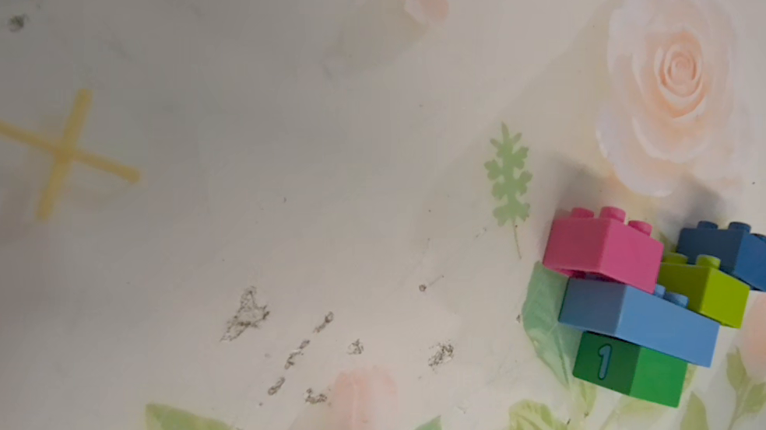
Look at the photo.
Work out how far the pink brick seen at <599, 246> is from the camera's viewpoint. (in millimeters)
Around 191 millimeters.
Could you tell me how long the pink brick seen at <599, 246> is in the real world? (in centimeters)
Around 4.3 centimeters.
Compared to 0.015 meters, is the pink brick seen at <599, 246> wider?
Yes.
